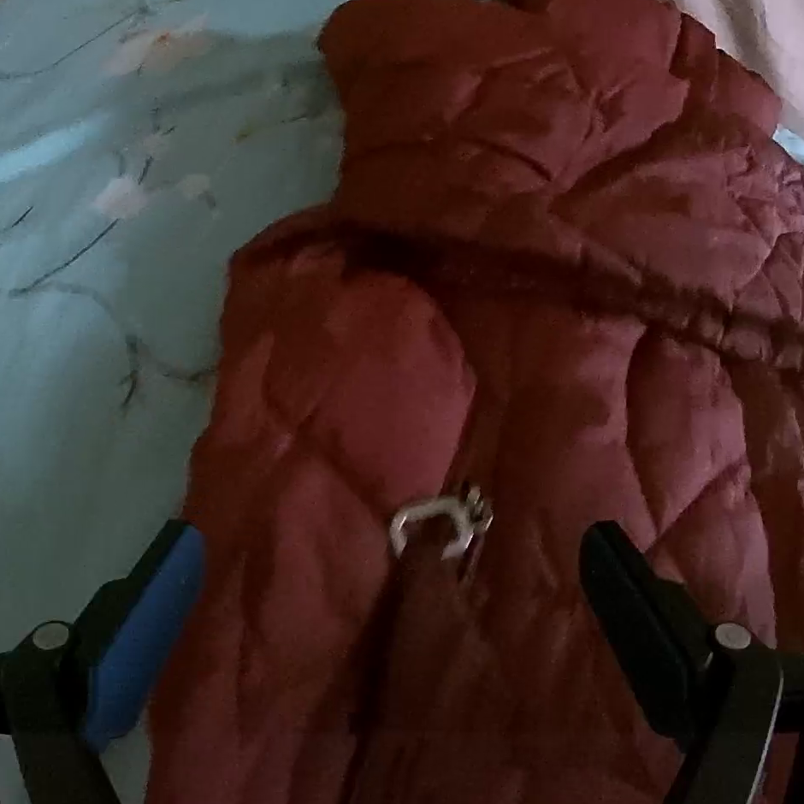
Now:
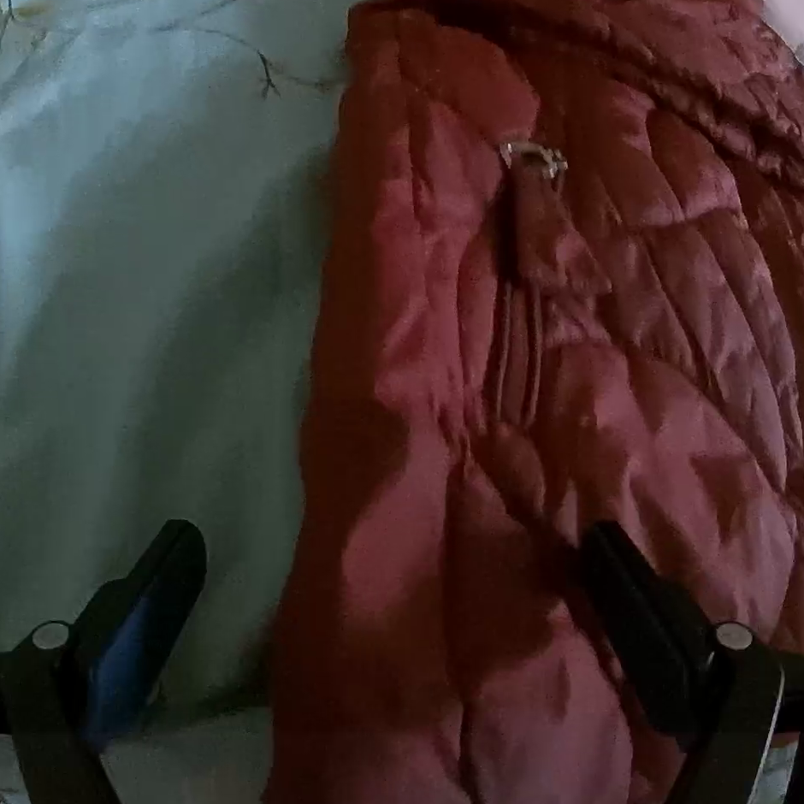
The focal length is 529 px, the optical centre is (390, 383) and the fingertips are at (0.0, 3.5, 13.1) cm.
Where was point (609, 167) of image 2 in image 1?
[553, 499]
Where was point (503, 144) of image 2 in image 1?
[397, 512]
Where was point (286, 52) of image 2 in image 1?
[160, 324]
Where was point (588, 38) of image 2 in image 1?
[550, 268]
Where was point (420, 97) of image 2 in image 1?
[281, 458]
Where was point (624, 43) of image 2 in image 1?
[601, 269]
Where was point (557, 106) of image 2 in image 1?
[498, 389]
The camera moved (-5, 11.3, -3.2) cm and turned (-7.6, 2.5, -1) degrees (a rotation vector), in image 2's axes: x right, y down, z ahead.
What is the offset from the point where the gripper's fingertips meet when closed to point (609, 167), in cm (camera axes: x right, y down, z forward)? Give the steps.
In image 1: (553, 499)
Lens distortion: too large to triangulate
Depth ~ 21.1 cm
Right of the camera ~ 9.9 cm
Down from the camera ~ -9.8 cm
Offset = (right, down, depth) - fingertips = (9.9, -9.8, 21.1) - (0.0, 3.5, 13.1) = (9.9, -13.3, 8.0) cm
Is that point where the fingertips would close? no
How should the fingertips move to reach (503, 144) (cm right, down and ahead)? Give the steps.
In image 1: (397, 512)
Lens distortion: too large to triangulate
Depth ~ 19.5 cm
Right of the camera ~ 4.6 cm
Down from the camera ~ -9.7 cm
Offset = (right, down, depth) - fingertips = (4.6, -9.7, 19.5) - (0.0, 3.5, 13.1) = (4.6, -13.2, 6.4) cm
Is that point where the fingertips would close? no
